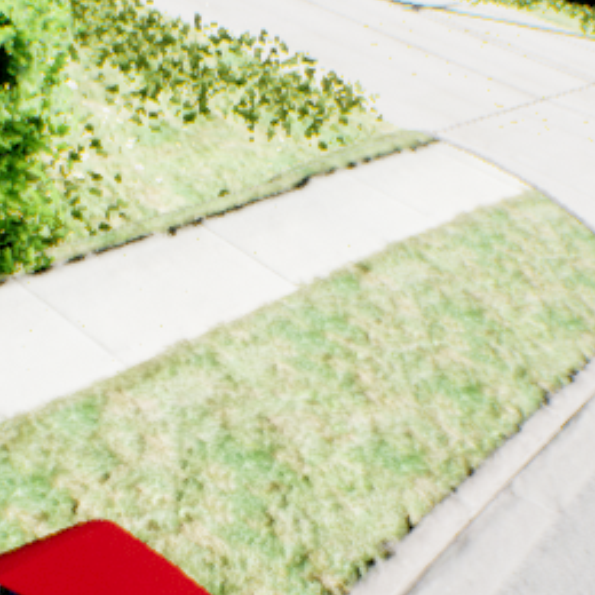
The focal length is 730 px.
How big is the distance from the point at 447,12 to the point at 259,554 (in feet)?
50.4

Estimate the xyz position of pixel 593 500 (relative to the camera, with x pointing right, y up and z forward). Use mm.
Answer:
(1880, -1318, 4715)

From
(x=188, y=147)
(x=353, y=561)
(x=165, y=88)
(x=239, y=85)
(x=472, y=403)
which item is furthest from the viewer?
(x=239, y=85)

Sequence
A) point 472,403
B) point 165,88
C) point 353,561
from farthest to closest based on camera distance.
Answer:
1. point 165,88
2. point 472,403
3. point 353,561

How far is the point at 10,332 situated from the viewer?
450 cm

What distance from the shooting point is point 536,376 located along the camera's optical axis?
5566mm

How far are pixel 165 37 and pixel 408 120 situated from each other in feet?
11.4

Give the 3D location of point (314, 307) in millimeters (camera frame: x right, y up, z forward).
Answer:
(110, -111, 5620)

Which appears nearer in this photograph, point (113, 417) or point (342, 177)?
point (113, 417)

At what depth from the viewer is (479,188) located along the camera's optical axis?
8498mm

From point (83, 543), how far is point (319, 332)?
11.1ft

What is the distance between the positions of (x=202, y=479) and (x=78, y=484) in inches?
26.1

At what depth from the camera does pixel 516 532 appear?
4.29 m

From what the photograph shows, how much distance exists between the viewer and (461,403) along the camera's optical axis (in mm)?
5039

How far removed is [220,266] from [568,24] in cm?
1585

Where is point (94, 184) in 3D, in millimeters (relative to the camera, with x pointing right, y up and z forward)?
(-1833, 972, 6681)

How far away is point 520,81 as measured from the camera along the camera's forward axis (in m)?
13.4

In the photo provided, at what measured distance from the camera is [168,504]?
3.64 meters

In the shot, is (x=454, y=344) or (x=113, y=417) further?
(x=454, y=344)

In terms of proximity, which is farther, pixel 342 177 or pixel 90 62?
pixel 90 62

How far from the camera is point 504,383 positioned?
538 cm

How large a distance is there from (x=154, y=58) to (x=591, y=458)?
7.41m

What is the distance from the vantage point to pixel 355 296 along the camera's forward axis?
19.4 feet
